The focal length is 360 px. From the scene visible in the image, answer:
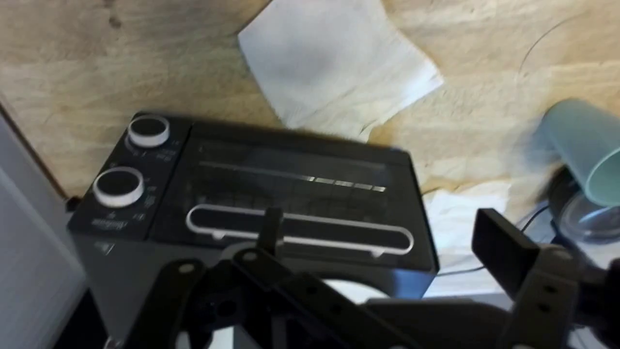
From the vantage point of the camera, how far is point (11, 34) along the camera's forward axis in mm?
400

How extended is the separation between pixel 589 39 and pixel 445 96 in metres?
0.167

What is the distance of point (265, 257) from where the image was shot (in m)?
0.114

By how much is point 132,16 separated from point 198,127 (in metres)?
0.138

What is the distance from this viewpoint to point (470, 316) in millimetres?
90

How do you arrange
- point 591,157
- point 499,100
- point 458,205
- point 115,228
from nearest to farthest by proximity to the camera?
1. point 115,228
2. point 591,157
3. point 499,100
4. point 458,205

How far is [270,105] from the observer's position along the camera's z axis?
46.2cm

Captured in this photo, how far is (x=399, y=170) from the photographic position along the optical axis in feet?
1.496

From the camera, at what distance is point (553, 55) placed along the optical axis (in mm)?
426

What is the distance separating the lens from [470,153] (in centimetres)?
51.3

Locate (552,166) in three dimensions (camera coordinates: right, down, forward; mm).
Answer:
(356, -15, 527)

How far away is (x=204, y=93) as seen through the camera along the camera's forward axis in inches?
17.78

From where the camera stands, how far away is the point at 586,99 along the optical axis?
46.2 centimetres

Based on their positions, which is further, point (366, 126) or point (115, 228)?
point (366, 126)

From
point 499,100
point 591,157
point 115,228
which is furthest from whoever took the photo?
point 499,100

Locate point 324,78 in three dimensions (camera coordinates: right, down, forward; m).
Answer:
(0.015, -0.120, 0.437)

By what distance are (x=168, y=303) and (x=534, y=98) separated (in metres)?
0.509

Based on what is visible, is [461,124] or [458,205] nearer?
[461,124]

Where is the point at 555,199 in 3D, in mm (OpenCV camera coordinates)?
(365, 35, 534)

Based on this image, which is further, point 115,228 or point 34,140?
point 34,140

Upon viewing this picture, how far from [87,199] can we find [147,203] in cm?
5.3

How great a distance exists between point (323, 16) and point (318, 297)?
0.368m

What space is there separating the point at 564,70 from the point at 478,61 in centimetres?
10.9
